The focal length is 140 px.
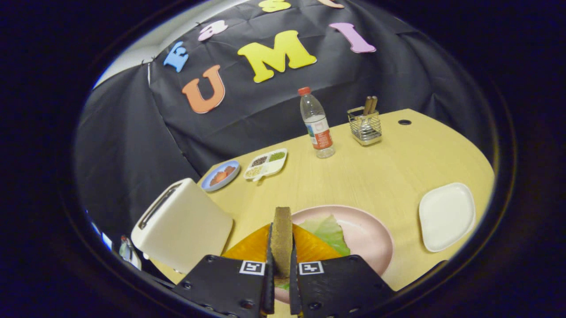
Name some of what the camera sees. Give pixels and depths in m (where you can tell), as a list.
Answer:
- bottle (316, 126): 0.369 m
- leafy greens (329, 232)
- toaster (183, 228): 0.164 m
- blue plate (220, 175): 0.541 m
- table (389, 168): 0.272 m
- orange-looking bread (309, 249): 0.086 m

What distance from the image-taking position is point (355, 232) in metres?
0.174

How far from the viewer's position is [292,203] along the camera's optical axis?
0.979 feet

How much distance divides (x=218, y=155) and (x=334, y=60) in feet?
3.164

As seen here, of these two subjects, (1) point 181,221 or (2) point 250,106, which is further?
(2) point 250,106

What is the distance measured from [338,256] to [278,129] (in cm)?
75.7

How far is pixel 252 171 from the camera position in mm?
490

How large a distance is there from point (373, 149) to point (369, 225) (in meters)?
0.276

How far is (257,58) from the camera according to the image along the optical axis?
56.2cm

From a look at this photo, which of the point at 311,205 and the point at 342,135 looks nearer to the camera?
the point at 311,205

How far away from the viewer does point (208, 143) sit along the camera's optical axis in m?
0.829

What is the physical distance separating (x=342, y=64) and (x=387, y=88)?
0.970 ft

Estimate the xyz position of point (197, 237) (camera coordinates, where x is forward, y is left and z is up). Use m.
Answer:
(0.178, 0.159, -0.156)

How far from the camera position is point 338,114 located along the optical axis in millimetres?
683

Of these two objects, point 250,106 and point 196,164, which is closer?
point 250,106

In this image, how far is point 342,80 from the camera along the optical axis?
577mm

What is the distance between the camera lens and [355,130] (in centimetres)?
41.9

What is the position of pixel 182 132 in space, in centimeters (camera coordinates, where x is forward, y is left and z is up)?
(77.5, 72.6, 23.1)
